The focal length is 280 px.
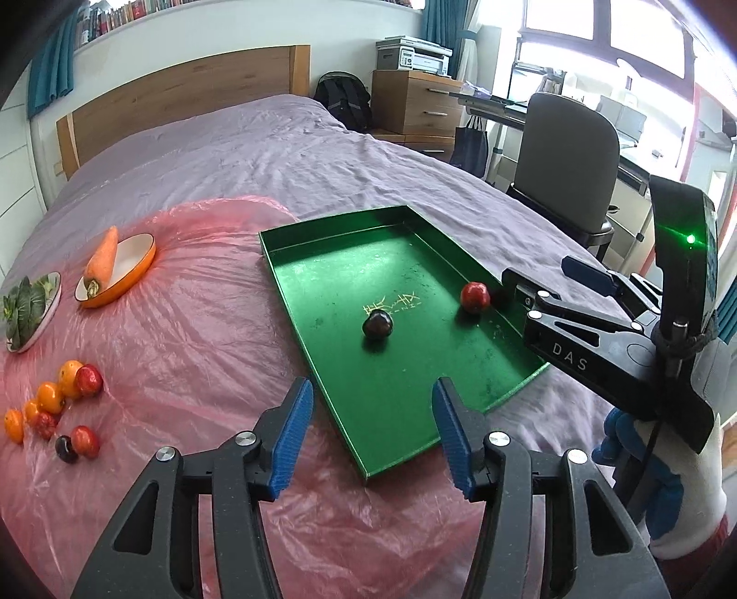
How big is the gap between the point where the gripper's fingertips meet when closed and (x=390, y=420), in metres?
0.093

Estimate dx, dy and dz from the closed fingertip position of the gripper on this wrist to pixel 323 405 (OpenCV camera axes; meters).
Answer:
(-0.035, 0.036, 0.075)

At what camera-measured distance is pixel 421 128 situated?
1447mm

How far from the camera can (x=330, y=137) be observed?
0.858 meters

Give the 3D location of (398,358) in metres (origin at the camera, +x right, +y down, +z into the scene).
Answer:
(0.025, 0.042, 0.249)

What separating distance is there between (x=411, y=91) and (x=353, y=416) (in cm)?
170.5

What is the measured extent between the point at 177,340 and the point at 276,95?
5.296 feet

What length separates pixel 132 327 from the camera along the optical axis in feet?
0.771

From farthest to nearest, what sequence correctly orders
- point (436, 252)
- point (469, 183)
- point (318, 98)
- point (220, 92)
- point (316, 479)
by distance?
point (318, 98) > point (220, 92) > point (469, 183) > point (436, 252) > point (316, 479)

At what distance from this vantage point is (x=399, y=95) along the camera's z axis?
1.295 m

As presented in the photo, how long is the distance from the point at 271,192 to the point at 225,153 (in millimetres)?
426

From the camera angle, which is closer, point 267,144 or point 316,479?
point 316,479

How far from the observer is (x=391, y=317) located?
284 mm

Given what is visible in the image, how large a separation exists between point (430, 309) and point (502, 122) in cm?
134.5

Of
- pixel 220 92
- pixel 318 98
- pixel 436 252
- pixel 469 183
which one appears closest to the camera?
pixel 436 252

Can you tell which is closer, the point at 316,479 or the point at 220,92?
the point at 316,479

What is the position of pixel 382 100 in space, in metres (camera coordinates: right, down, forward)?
(0.077, -1.335, 1.424)

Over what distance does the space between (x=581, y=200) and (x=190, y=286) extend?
3.627 feet

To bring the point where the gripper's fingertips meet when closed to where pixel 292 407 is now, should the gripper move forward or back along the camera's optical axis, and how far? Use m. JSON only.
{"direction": "back", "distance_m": 0.036}

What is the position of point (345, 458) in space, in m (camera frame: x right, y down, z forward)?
(-0.018, 0.105, 0.184)

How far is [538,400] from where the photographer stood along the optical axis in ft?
0.716

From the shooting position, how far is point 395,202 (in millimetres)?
470

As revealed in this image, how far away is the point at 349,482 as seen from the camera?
0.171m

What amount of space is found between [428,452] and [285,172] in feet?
2.024

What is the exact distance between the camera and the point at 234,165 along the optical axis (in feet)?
2.045

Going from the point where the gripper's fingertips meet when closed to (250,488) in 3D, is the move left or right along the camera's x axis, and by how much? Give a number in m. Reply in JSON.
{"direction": "left", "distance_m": 0.033}

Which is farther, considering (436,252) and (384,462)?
(436,252)
